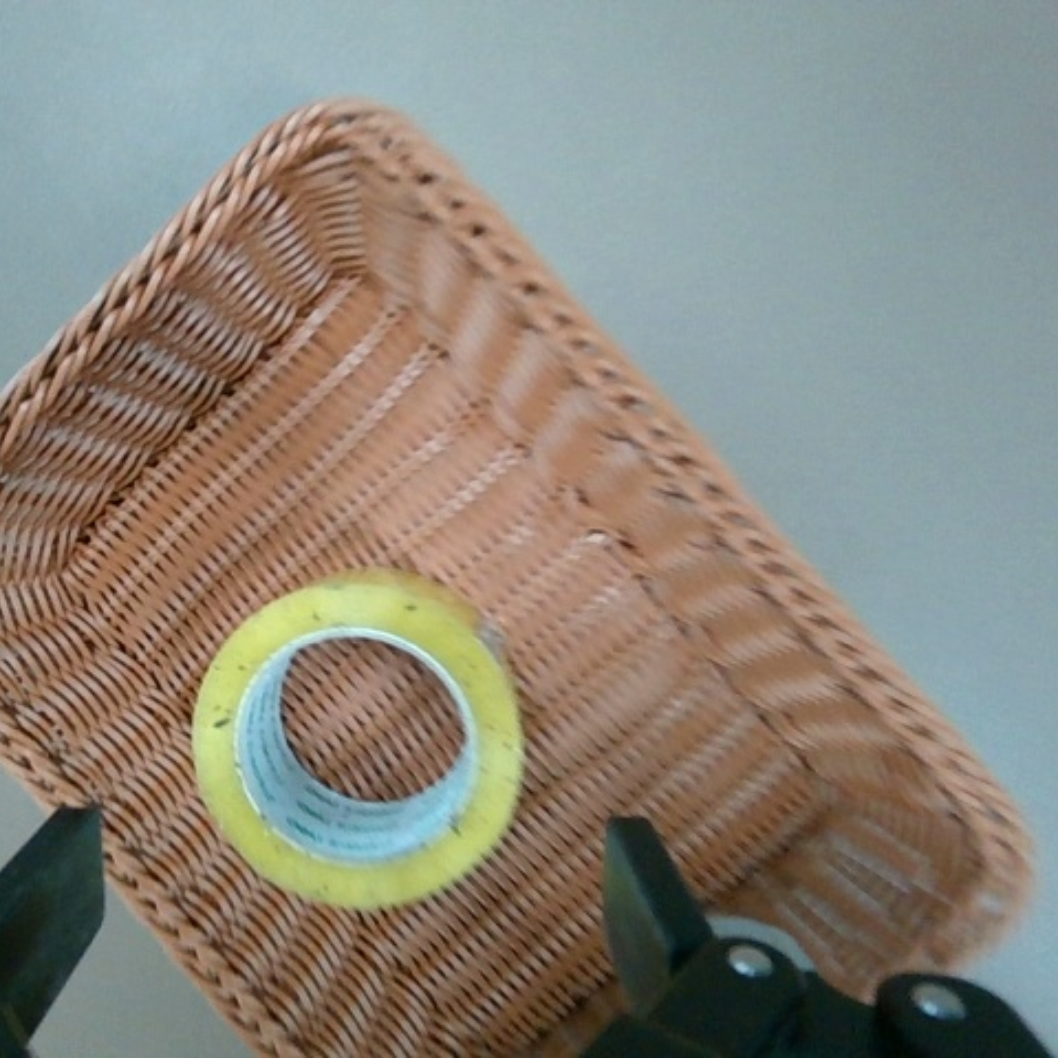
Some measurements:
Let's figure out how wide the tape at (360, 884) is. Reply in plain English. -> Around 0.113m across.
